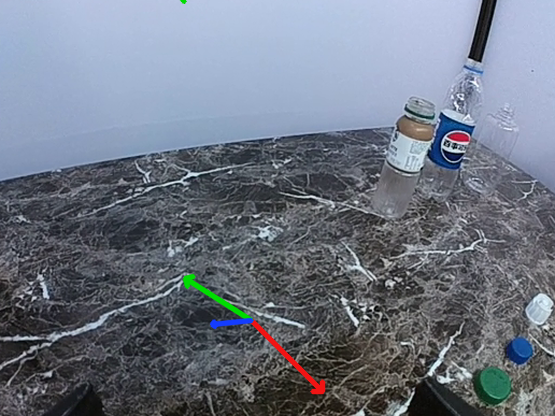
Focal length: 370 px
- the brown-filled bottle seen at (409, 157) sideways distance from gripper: 0.199m right
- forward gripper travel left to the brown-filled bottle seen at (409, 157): 0.369m
